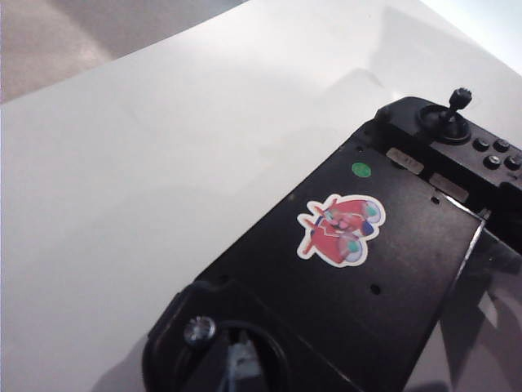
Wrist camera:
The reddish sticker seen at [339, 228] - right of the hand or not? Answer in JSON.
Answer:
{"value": true}
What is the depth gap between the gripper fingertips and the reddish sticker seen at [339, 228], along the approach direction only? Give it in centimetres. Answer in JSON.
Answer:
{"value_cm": 7.1}
